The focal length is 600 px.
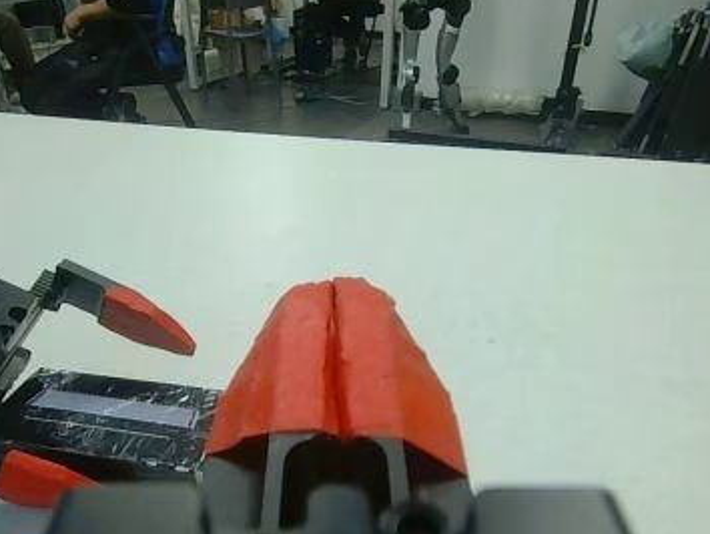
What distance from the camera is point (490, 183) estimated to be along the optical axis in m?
0.597

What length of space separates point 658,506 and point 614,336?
0.135m

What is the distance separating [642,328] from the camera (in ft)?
1.261

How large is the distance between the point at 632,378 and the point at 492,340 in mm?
81

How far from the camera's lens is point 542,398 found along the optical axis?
12.72 inches

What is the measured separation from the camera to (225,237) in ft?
1.618

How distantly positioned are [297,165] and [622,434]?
43.8cm

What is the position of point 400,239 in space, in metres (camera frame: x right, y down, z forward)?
(0.036, -0.021, 0.491)

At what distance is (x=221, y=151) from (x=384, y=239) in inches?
11.06

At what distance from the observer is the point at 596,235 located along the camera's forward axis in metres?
0.501

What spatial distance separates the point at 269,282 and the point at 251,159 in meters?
0.263

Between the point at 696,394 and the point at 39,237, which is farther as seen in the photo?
the point at 39,237

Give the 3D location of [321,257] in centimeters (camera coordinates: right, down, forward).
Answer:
(-2.6, -0.6, 46.4)

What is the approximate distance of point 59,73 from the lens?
7.892ft

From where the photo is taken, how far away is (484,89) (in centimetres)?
344.5

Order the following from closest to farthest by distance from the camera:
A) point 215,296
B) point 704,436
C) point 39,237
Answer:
point 704,436 < point 215,296 < point 39,237

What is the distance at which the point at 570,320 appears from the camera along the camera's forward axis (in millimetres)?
393

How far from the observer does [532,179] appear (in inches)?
23.95

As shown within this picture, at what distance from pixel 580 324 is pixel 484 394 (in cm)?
10.2

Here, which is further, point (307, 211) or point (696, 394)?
point (307, 211)

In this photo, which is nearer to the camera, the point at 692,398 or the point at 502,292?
the point at 692,398

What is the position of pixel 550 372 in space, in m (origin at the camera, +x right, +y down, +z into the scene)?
(0.112, 0.061, 0.344)

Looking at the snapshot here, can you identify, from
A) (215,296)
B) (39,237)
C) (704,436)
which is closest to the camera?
(704,436)
